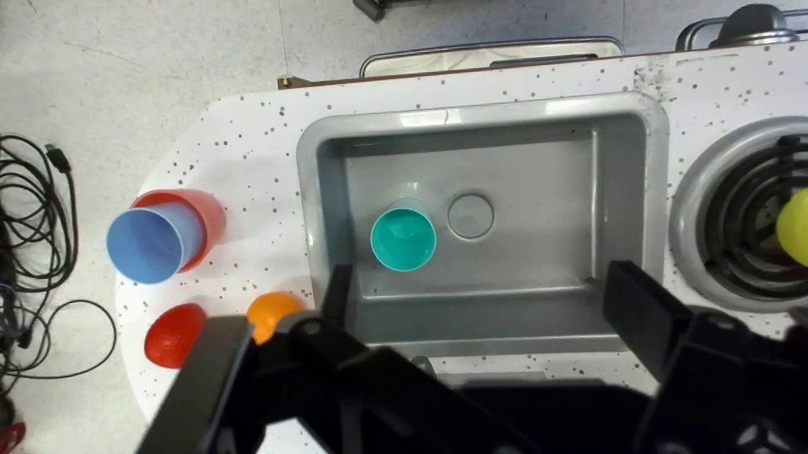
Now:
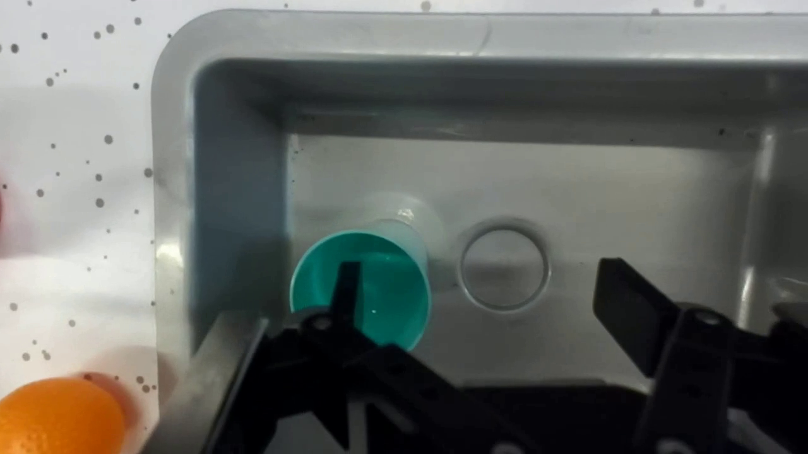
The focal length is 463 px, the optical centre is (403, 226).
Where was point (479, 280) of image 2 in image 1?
[458, 224]
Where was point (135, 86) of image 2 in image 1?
[287, 154]
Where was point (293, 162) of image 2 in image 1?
[350, 173]
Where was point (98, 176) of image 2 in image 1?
[273, 198]
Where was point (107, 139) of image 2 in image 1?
[275, 180]
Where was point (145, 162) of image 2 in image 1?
[295, 189]
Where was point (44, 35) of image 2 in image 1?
[240, 135]
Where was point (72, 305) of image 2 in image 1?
[265, 260]
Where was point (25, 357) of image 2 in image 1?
[244, 288]
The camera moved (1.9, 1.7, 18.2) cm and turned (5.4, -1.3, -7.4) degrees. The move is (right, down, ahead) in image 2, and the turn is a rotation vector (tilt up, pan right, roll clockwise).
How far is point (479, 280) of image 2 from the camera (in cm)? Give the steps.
Match in image 1: (458, 224)
Lens distortion: small
Corrected for the turn = (458, 224) rotated by (-5.4, 1.3, 7.4) degrees = (466, 276)
Shift in x = 466 - 479 = -13 px
Pixels from centre = 466 - 403 = 63 px
Depth = (focal length × move right - pixels from centre × move ahead) / shift = (463 × 1.9 - 63 × 18.2) / (-13) = (879.7 - 1146.6) / (-13) = -266.9 / (-13) = 20.5 cm
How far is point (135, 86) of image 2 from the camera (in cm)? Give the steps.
Match in image 1: (287, 154)
Lens distortion: small
Corrected for the turn = (287, 154) rotated by (-5.4, 1.3, 7.4) degrees = (307, 185)
Shift in x = 307 - 135 = 172 px
Pixels from centre = 307 - 403 = -96 px
Depth = (focal length × move right - pixels from centre × move ahead) / shift = (463 × 1.9 - (-96) × 18.2) / 172 = (879.7 - (-1747.2)) / 172 = 2626.9 / 172 = 15.3 cm
